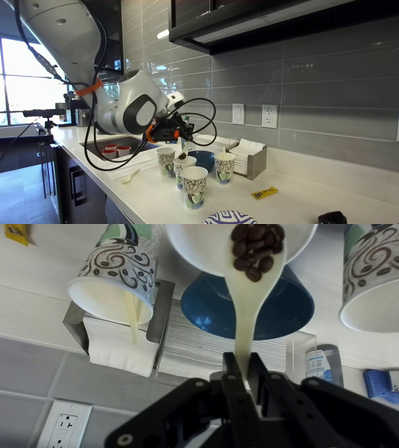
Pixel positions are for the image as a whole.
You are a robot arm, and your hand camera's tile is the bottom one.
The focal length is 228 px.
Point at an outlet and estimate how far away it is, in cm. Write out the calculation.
Pixel: (63, 427)
Endpoints: (46, 421), (84, 432)
Size in pixels = sqrt((84 - 46)**2 + (432 - 421)**2) = 40 px
Actual size ~ 7.1 cm
Depth = focal length * actual size / size in pixels = 228 * 7.1 / 40 = 40.5 cm
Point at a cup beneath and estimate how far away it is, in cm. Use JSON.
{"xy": [209, 310], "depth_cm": 37.3}
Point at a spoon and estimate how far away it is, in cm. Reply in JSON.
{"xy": [246, 317], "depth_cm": 15.9}
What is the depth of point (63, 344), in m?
0.463
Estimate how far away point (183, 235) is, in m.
0.158
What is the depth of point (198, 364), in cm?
40.3
